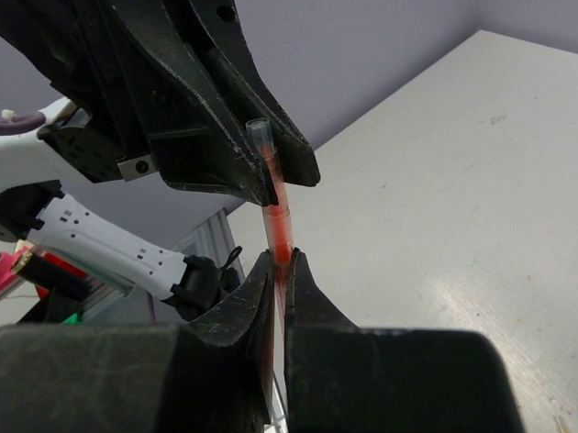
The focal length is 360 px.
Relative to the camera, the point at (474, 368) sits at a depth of 31 millimeters.
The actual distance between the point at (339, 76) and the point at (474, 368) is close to 807 millimeters.
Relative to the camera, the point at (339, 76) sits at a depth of 768 millimeters.
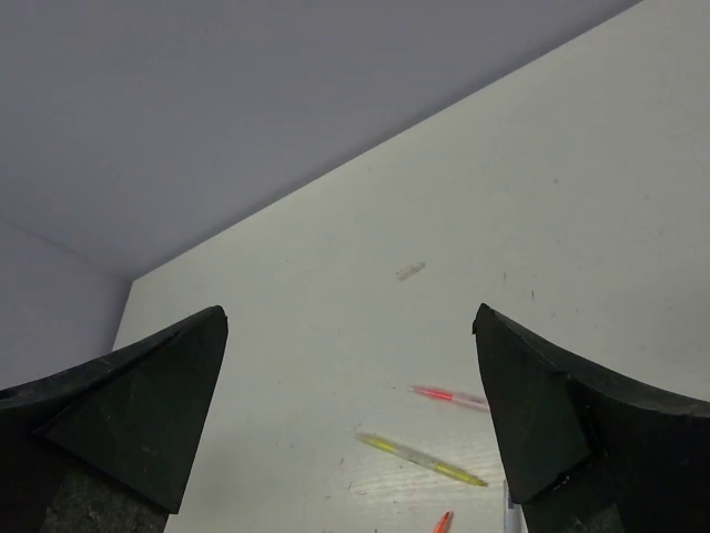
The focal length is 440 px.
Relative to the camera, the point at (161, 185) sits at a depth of 766 millimeters.
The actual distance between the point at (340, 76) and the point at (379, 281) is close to 291 millimeters.
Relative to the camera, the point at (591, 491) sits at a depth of 73 millimeters.
